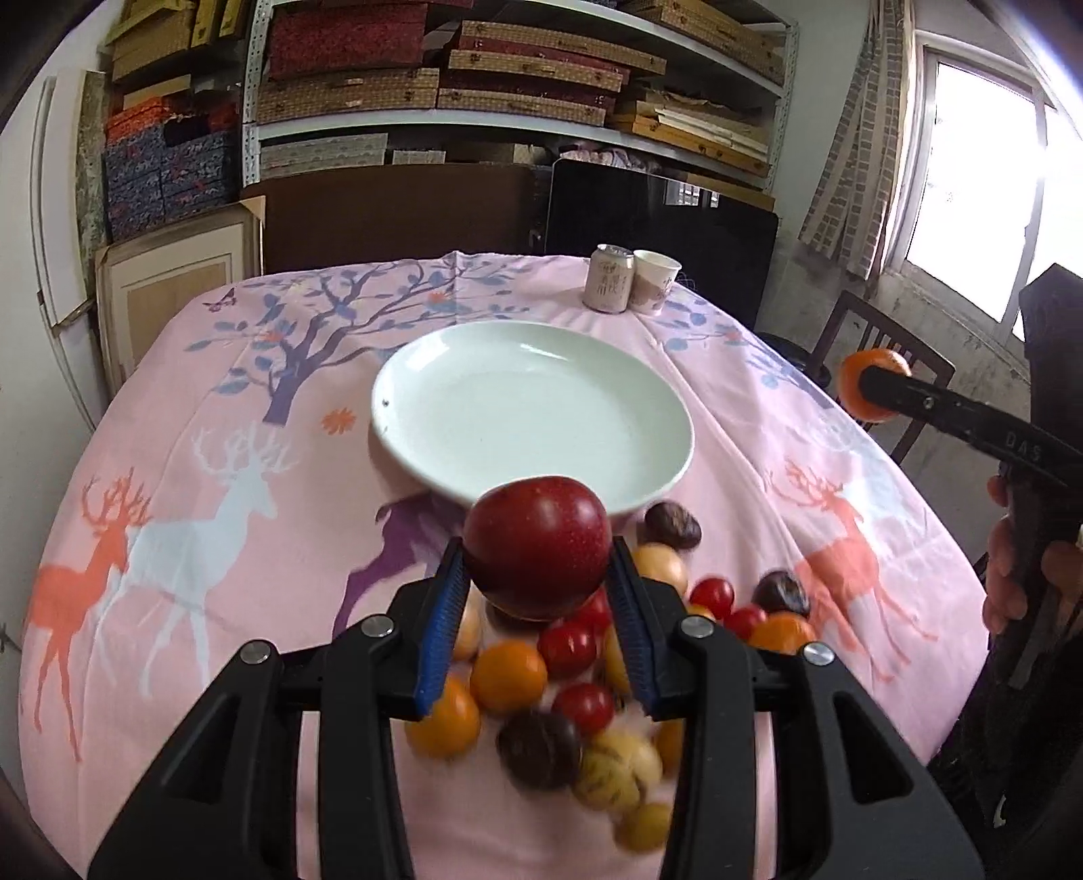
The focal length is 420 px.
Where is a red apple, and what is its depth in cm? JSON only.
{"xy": [535, 545], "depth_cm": 9.9}
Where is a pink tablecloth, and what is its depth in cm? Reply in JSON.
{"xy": [204, 420], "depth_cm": 28.7}
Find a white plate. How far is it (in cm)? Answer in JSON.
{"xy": [434, 380], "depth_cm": 36.3}
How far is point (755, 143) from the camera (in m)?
1.145
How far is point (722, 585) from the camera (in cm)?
22.4
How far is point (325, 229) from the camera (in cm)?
98.6
